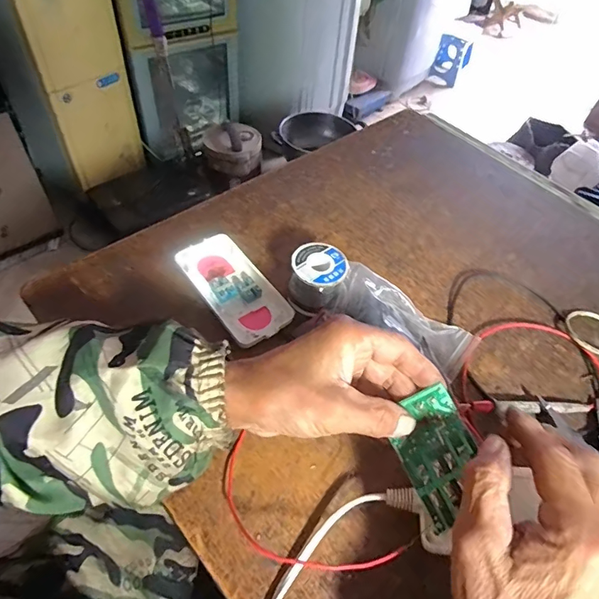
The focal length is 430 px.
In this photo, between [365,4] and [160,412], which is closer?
[160,412]

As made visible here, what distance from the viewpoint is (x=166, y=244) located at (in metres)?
0.449

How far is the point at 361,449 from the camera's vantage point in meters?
0.352

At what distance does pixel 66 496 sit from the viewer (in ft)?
1.029

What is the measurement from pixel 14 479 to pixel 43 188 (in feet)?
4.229

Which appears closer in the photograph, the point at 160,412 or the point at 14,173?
the point at 160,412

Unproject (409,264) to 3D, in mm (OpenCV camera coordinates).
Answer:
(121, -39, 479)

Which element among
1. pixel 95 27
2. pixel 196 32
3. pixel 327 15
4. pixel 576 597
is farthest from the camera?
pixel 327 15

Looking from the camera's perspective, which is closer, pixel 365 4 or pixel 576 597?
pixel 576 597

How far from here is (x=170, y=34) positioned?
1.372 m

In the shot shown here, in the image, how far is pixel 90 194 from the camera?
149.0 centimetres

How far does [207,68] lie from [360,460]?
1.826 m

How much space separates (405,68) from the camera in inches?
92.24

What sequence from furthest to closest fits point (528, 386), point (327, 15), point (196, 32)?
1. point (327, 15)
2. point (196, 32)
3. point (528, 386)

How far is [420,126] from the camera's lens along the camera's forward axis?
2.163ft

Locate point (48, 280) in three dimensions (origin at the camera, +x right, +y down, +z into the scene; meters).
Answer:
(-0.236, -0.018, 0.411)

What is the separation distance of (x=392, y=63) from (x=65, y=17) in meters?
1.598

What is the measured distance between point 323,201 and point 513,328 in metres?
0.255

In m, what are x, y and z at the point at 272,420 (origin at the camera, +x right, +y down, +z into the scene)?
(-0.017, 0.076, 0.271)

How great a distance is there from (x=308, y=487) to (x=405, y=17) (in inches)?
92.29

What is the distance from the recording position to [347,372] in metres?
0.285

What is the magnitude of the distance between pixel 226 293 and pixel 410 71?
2.433 m

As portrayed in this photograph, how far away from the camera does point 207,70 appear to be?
1766 millimetres
